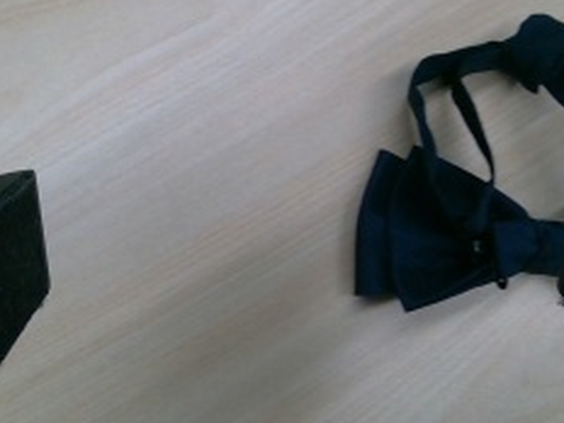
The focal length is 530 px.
What depth does the camera see the surface at (215, 161) at?
17.5 centimetres.
Let me know the depth of the surface at (499, 35).
19.1 centimetres.
What depth would a depth sensor at the camera report for the surface at (414, 57)?
18.7 centimetres.
From the camera, how far is the surface at (105, 44)?
18.0 centimetres.
What is the distance between the camera and the surface at (353, 292)?
16.9 centimetres.
If I'm looking through this camera, how far away is the surface at (254, 105)?
17.9 centimetres.
